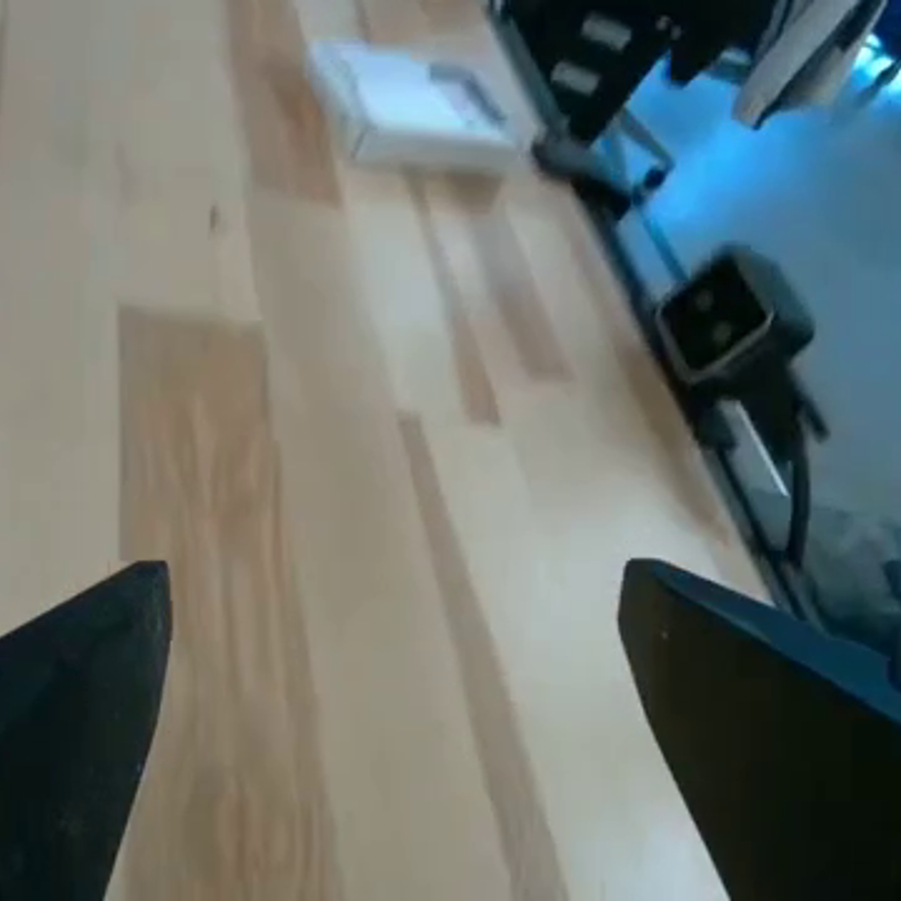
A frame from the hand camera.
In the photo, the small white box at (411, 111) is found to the right of the gripper.
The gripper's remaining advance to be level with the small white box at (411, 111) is 282 millimetres.
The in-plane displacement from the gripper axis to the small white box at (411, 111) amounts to 22 millimetres to the right and 77 millimetres up.
